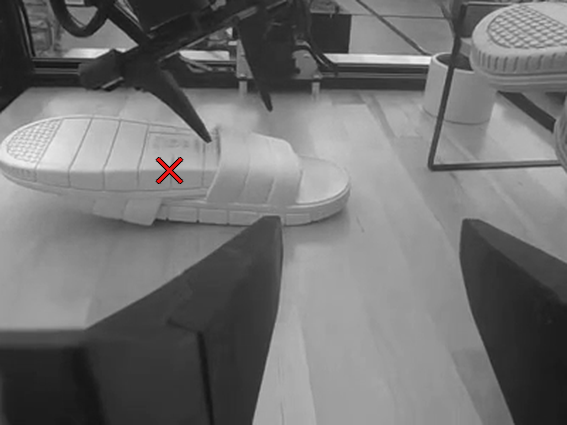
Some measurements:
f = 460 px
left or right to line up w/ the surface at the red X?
Left, judging by the image.
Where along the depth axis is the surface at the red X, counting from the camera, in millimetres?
364mm.
